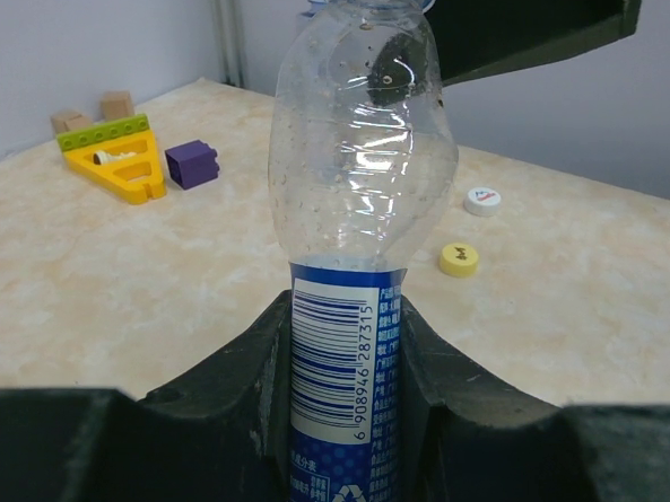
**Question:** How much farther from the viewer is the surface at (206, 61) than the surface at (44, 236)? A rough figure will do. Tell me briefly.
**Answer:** That's about 307 millimetres.

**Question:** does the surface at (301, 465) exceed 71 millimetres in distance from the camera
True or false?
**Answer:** true

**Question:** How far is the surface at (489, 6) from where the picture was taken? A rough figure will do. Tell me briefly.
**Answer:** Roughly 152 millimetres.

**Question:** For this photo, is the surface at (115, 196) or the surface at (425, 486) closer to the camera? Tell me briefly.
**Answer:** The surface at (425, 486) is closer.

